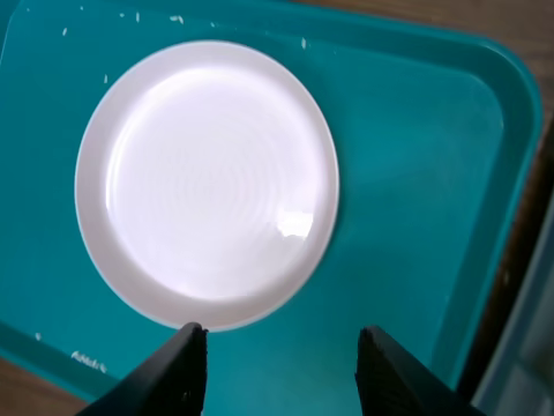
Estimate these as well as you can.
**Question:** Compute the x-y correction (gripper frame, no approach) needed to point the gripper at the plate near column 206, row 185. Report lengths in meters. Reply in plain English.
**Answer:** The alignment correction needed for the plate near column 206, row 185 in the gripper's own frame is 0.05 meters to the left and 0.02 meters down.

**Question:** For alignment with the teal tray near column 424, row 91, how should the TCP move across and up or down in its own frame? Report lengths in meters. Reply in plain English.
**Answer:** The sideways and vertical offset from the gripper's axis to the teal tray near column 424, row 91 is 0.09 meters to the right and 0.04 meters up.

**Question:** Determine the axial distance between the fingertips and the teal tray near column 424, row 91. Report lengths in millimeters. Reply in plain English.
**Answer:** Moving straight along its axis, the tool tip reaches the level of the teal tray near column 424, row 91 after 162 millimeters.

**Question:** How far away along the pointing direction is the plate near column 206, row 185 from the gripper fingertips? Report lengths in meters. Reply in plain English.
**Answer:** Measured along the approach axis, the fingertips are short of the plate near column 206, row 185 by 0.16 meters.

